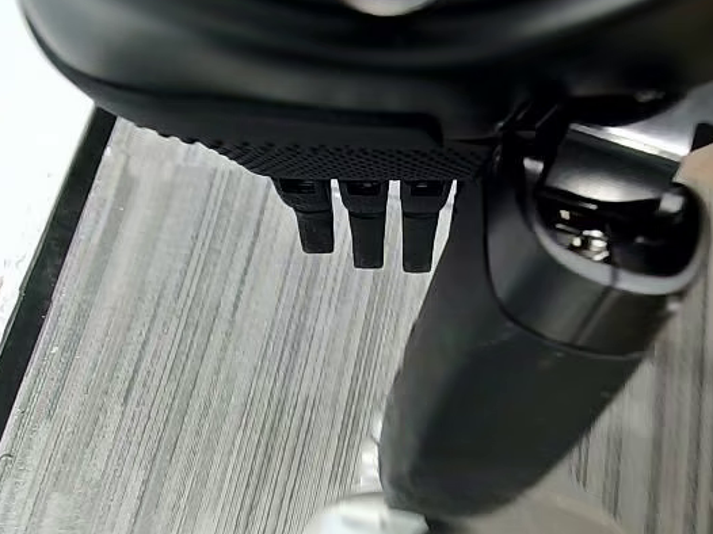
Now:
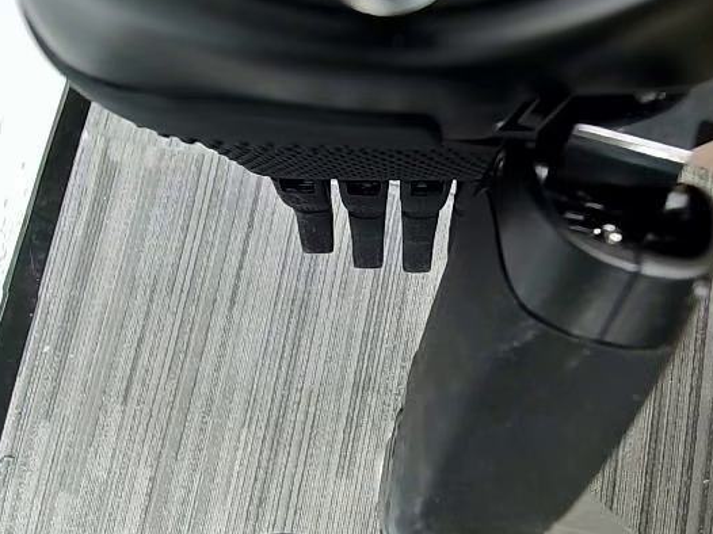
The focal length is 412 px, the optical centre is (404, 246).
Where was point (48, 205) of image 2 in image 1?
[68, 214]
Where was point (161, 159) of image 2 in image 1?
[177, 173]
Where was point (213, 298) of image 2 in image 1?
[217, 303]
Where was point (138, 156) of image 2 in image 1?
[156, 170]
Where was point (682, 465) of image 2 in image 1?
[687, 479]
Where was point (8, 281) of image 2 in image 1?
[25, 283]
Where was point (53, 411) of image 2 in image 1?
[55, 411]
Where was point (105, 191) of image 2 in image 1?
[122, 203]
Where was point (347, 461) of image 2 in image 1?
[340, 469]
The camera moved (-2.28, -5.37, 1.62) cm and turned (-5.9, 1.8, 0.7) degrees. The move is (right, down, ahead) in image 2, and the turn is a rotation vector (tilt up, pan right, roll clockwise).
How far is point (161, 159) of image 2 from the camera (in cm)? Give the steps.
Same point in image 1: (177, 173)
Lens distortion: small
With the camera's turn undone = (177, 173) rotated by (5.9, -1.8, -0.7) degrees = (153, 129)
Parallax in y = 129 - 159 = -30 px
Pixels from centre = 129 - 246 = -117 px
Depth = (focal length * move down - pixels from centre * move ahead) / parallax = (412 * (-5.37) - (-117) * 1.62) / (-30) = (-2212.44 - (-189.54)) / (-30) = -2022.9 / (-30) = 67.4 cm
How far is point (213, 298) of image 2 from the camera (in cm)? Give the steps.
Same point in image 1: (217, 303)
Lens distortion: small
With the camera's turn undone = (217, 303) rotated by (5.9, -1.8, -0.7) degrees = (203, 263)
Parallax in y = 263 - 298 = -35 px
Pixels from centre = 263 - 246 = 17 px
Depth = (focal length * move down - pixels from centre * move ahead) / parallax = (412 * (-5.37) - 17 * 1.62) / (-35) = (-2212.44 - 27.54) / (-35) = -2239.98 / (-35) = 64.0 cm
